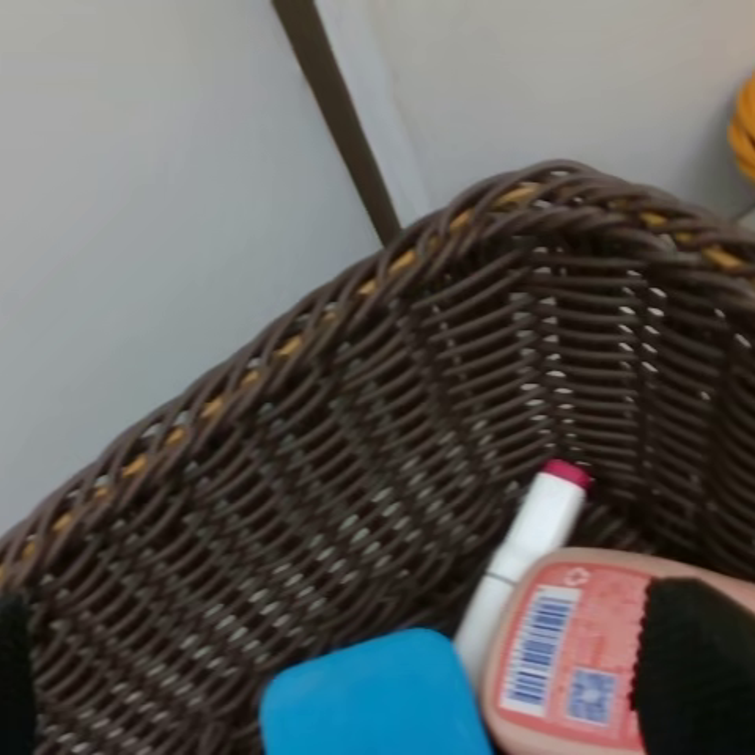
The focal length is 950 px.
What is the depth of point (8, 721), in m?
0.113
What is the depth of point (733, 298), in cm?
20.2
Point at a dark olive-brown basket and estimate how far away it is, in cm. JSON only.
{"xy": [310, 504], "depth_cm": 25.2}
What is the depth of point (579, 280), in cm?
23.5
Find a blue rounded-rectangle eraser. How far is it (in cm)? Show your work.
Pixel: (384, 696)
Edges: (265, 692), (471, 692)
Apparent size = 471 - 265 = 206 px
True size: about 5.1 cm
Distance = focal length * true size / apparent size = 950 * 5.1 / 206 = 23.5 cm
